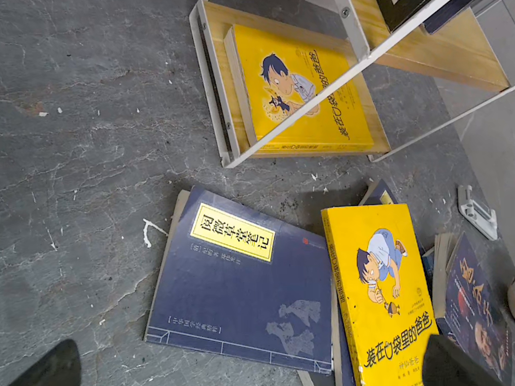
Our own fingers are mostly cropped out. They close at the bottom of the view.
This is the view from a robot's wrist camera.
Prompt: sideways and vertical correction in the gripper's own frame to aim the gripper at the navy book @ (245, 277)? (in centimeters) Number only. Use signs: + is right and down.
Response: (-0.5, 15.7)

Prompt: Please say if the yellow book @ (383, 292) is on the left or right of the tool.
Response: right

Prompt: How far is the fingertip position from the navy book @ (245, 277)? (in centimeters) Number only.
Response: 25.1

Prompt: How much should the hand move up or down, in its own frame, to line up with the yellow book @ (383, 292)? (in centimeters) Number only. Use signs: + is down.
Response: 22.1

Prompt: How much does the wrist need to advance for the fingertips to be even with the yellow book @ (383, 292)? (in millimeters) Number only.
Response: 239

